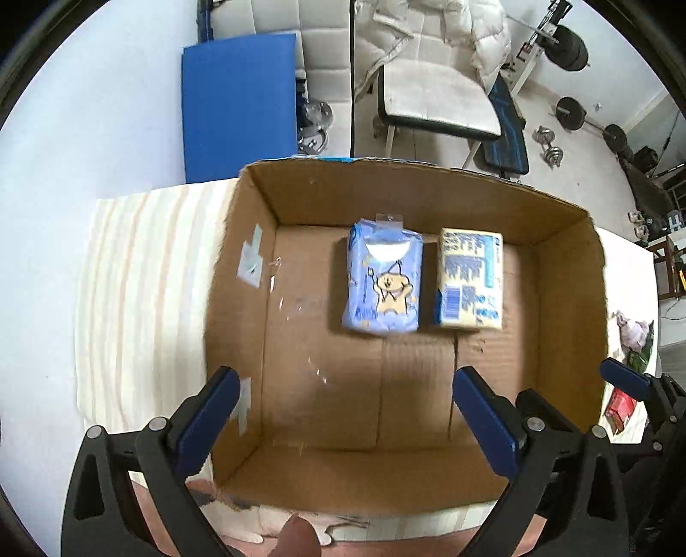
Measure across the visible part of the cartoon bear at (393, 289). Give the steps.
Physical size ~ 4.2 cm
Edges: (393, 264), (393, 311)
Size in the image = 311 - 264 = 47 px
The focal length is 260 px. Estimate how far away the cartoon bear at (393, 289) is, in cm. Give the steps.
Depth = focal length * physical size / size in the image = 260 * 4.2 / 47 = 23.2 cm
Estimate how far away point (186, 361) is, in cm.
25.1
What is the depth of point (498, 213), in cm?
20.6
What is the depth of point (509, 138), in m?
0.96
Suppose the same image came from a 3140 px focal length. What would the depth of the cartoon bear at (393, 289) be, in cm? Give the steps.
Depth = focal length * physical size / size in the image = 3140 * 4.2 / 47 = 280.6 cm
